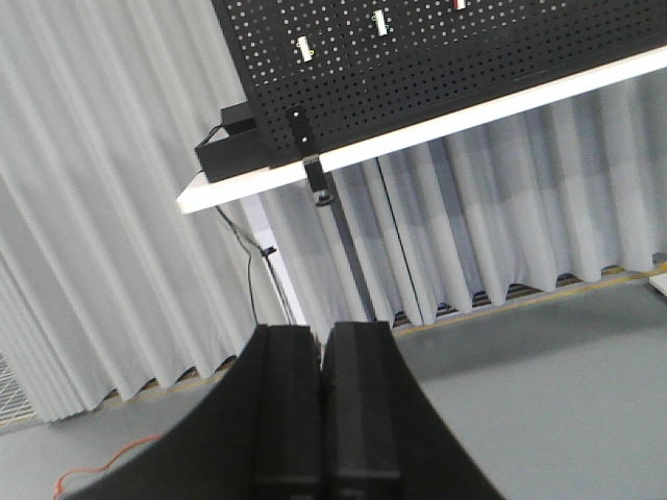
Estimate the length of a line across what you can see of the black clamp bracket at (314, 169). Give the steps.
Actual span: about 17.8 cm
Edge pixels: (293, 106), (327, 205)
Apparent span = sqrt((327 - 293)^2 + (205 - 106)^2) = 105 px
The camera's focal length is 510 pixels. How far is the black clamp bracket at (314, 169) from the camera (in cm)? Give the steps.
Distance = focal length * actual span / apparent span = 510 * 17.8 / 105 = 86.5 cm
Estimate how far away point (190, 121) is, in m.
1.595
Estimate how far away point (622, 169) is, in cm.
155.7
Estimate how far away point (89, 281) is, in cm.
179.6
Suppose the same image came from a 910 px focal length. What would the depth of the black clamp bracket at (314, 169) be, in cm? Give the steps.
Distance = focal length * actual span / apparent span = 910 * 17.8 / 105 = 154.3 cm
